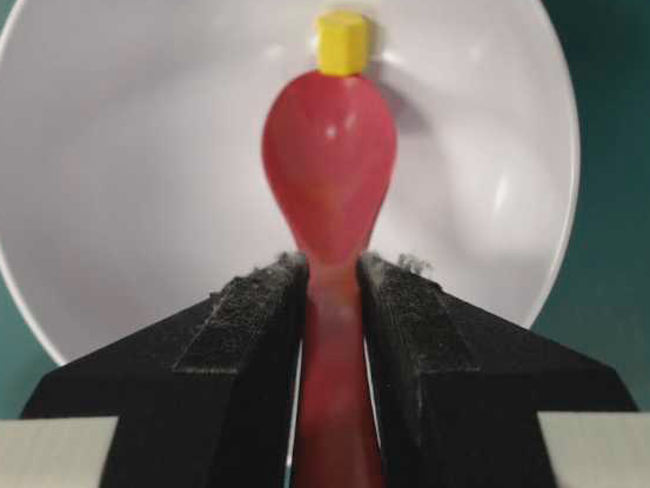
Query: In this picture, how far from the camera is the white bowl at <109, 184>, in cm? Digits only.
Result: 22.9
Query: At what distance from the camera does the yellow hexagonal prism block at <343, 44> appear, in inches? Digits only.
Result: 8.3
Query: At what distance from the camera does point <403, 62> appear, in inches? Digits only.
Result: 9.1
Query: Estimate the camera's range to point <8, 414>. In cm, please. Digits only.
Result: 28.1
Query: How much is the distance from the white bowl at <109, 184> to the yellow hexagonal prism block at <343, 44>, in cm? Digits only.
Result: 8.1
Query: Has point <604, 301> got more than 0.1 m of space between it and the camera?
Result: Yes
